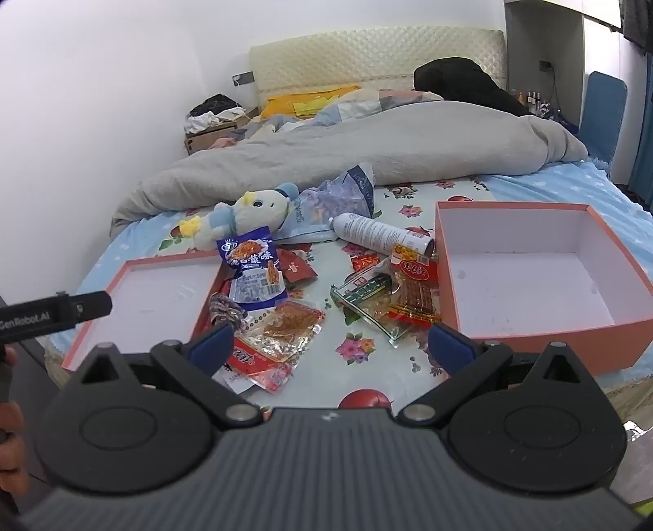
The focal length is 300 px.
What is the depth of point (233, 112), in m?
1.917
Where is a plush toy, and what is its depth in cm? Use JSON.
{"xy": [266, 207], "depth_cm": 62.7}
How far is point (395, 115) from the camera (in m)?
0.997
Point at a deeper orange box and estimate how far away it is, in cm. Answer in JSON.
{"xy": [529, 275], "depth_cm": 47.8}
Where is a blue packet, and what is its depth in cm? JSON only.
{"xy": [257, 284], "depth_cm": 54.0}
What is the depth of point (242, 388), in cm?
37.7
